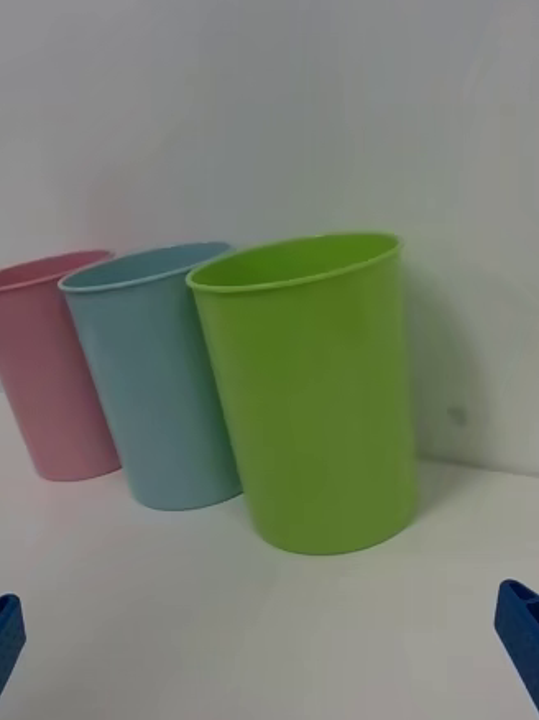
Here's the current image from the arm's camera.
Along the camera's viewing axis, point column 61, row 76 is 0.712 m out.
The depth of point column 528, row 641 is 0.129 m.
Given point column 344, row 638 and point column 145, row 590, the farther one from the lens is point column 145, row 590.
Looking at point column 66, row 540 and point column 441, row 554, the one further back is point column 66, row 540.
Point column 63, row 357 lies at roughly 0.652 m from the camera.
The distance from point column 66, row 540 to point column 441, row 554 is 0.341 m.
